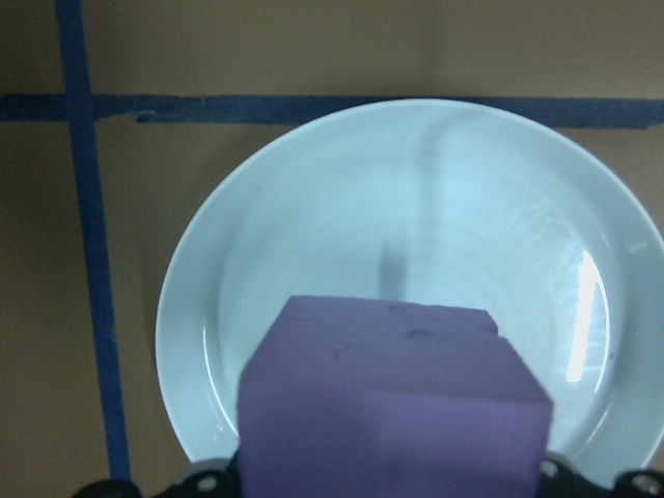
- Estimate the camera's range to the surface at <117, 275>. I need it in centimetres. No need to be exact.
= 19
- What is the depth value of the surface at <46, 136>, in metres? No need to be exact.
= 0.18
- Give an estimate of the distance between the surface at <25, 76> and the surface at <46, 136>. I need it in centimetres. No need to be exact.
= 2
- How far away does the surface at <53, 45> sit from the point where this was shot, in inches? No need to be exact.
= 7
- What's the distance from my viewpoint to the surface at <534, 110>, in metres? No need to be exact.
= 0.17
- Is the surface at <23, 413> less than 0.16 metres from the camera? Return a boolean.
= False
